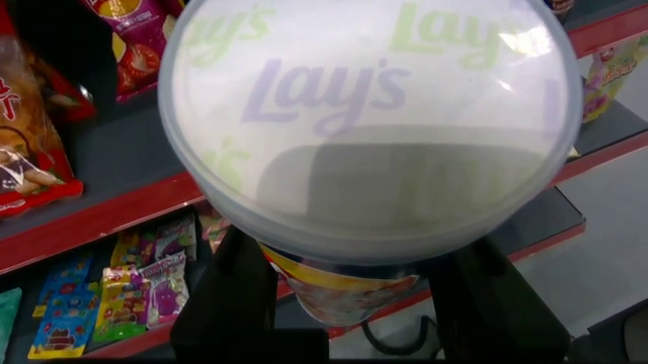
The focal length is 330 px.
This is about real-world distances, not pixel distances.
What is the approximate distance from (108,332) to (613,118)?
4.381ft

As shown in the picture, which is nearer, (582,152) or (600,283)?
(582,152)

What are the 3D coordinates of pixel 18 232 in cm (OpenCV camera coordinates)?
(-35.3, 5.2, 37.4)

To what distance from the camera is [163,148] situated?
1.326 feet

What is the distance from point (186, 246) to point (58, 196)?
1.333 ft

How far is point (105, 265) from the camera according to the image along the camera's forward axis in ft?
2.633

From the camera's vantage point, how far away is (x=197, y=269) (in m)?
0.736

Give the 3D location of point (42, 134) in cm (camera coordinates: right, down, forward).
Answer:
(-34.1, -6.2, 39.1)

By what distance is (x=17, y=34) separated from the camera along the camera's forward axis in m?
0.410

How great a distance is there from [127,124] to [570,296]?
4.559 ft

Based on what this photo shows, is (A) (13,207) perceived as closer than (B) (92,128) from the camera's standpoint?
Yes

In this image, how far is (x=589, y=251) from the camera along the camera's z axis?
3.948 feet

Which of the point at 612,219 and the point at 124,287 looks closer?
the point at 124,287

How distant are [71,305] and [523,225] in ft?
4.454

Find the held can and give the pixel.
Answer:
(365,121)

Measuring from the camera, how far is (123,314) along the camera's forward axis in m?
0.719

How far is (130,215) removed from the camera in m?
0.382

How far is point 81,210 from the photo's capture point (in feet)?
1.219
